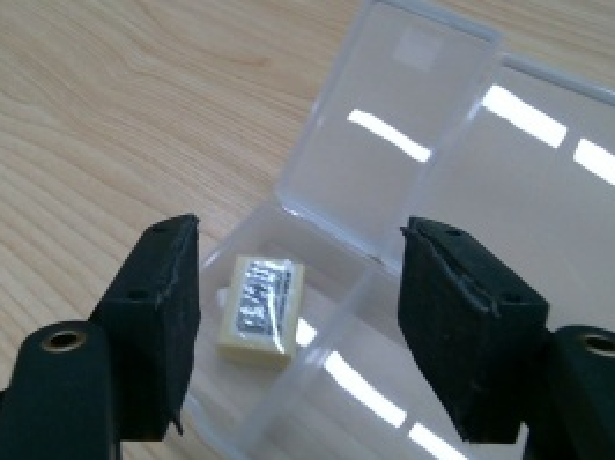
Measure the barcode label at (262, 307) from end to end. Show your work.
Physical size ≈ 2.4 cm
Endpoints: (257, 334), (271, 262)
Size in pixels = sqrt((271 - 257)^2 + (334 - 262)^2) = 73 px
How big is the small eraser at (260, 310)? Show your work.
Physical size ≈ 3.3 cm
Endpoints: (254, 361), (267, 260)
Size in pixels = sqrt((267 - 254)^2 + (361 - 260)^2) = 102 px
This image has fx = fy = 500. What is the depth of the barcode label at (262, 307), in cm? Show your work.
Depth = focal length * physical size / size in pixels = 500 * 2.4 / 73 = 16.4 cm
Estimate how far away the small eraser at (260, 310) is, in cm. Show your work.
Depth = focal length * physical size / size in pixels = 500 * 3.3 / 102 = 16.2 cm
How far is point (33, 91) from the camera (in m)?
0.243
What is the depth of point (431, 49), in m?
0.144
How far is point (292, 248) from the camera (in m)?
0.184
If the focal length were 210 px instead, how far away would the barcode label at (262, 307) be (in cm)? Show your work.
Depth = focal length * physical size / size in pixels = 210 * 2.4 / 73 = 6.9 cm
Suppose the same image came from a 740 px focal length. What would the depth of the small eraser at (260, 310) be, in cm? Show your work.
Depth = focal length * physical size / size in pixels = 740 * 3.3 / 102 = 23.9 cm
